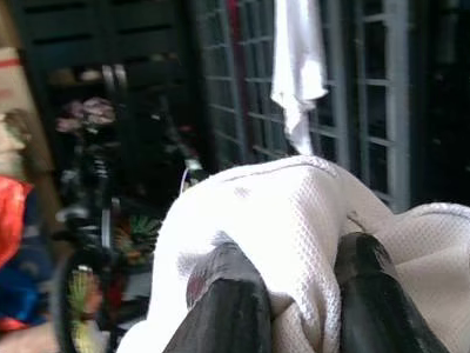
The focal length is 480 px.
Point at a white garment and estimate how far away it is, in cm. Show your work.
Position in the image: (297, 81)
Edges: (274, 55), (323, 50)
Size in the image = √((323 - 274)² + (55 - 50)²) = 49 px
Real size ≈ 11.3 cm
Depth = focal length · real size / size in the image = 480 · 11.3 / 49 = 110.7 cm
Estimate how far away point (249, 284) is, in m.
0.069
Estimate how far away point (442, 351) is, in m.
0.060
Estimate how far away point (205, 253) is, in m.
0.092
